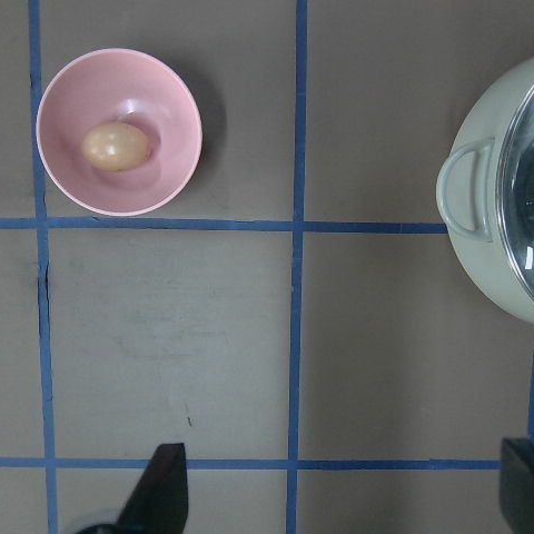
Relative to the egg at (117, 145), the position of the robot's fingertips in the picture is lower.
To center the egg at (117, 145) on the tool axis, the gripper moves 17 centimeters left and 13 centimeters up.
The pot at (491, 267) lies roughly 28 centimeters from the fingertips.
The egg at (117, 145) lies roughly 36 centimeters from the fingertips.
